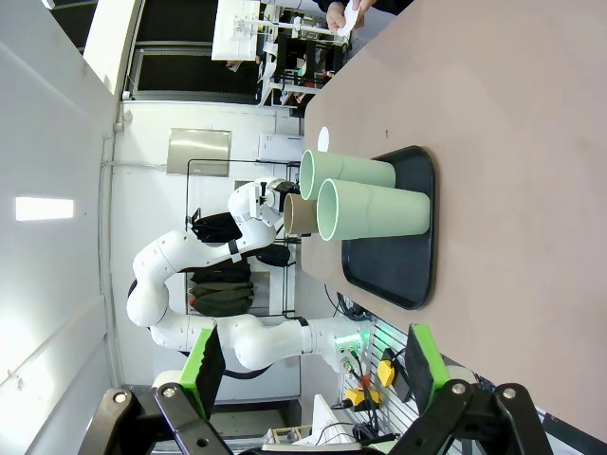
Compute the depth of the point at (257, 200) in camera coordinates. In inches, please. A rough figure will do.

33in

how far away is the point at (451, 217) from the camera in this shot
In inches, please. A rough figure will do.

18in

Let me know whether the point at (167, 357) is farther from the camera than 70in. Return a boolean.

true

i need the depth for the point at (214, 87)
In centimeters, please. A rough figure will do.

420cm

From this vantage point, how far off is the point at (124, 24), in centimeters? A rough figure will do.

328cm

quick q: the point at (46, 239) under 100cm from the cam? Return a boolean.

false

